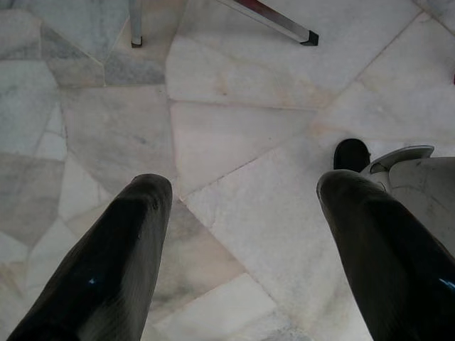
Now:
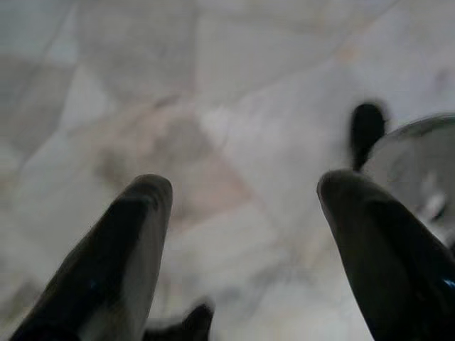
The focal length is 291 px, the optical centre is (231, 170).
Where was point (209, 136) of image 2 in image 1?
[197, 217]
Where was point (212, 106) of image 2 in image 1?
[196, 190]
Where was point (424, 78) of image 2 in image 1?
[392, 148]
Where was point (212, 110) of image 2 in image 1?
[197, 193]
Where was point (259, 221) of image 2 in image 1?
[254, 293]
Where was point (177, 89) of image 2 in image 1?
[161, 176]
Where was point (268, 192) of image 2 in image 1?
[259, 265]
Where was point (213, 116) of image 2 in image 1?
[198, 199]
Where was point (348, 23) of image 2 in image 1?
[313, 102]
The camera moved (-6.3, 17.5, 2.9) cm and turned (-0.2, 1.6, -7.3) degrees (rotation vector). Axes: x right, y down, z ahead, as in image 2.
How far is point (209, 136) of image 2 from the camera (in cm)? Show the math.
In image 1: (197, 217)
Lens distortion: small
Corrected for the turn = (197, 217) rotated by (0.2, -1.6, 7.3) degrees = (183, 211)
Parallax in y = 211 - 136 = 75 px
Pixels from centre = 211 - 170 = 41 px
Depth = (focal length · move down - pixels from centre · move ahead) / parallax = (291 · 17.5 - 41 · 2.9) / 75 = (5092.5 - 118.9) / 75 = 4973.6 / 75 = 66.3 cm
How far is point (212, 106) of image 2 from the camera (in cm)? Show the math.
In image 1: (196, 190)
Lens distortion: small
Corrected for the turn = (196, 190) rotated by (0.2, -1.6, 7.3) degrees = (186, 184)
Parallax in y = 184 - 106 = 78 px
Pixels from centre = 184 - 170 = 14 px
Depth = (focal length · move down - pixels from centre · move ahead) / parallax = (291 · 17.5 - 14 · 2.9) / 78 = (5092.5 - 40.6) / 78 = 5051.9 / 78 = 64.8 cm
